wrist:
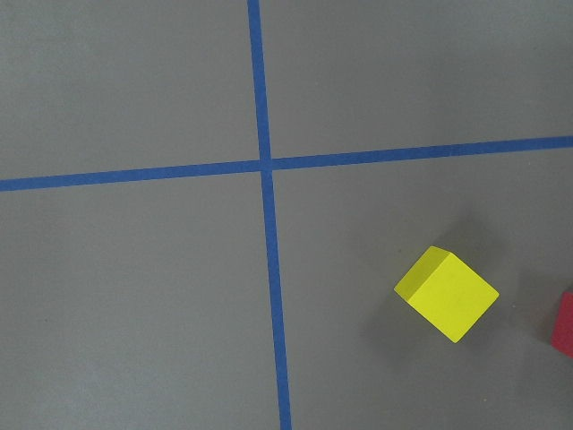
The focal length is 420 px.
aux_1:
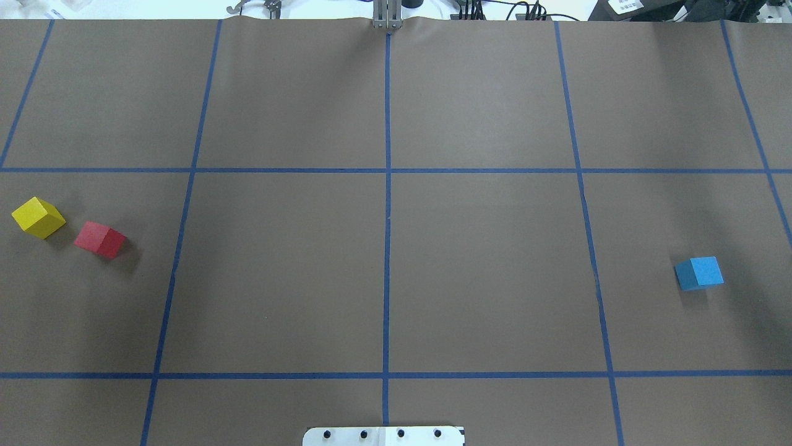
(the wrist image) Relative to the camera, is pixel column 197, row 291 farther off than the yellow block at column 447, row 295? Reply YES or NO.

YES

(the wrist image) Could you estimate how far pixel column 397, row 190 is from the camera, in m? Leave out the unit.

0.362

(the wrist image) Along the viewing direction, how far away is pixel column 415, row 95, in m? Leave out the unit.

0.358

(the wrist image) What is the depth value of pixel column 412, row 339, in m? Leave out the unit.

0.367

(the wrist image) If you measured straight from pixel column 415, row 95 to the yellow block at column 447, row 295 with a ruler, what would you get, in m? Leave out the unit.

0.170

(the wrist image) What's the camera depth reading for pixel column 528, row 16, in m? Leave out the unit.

0.353

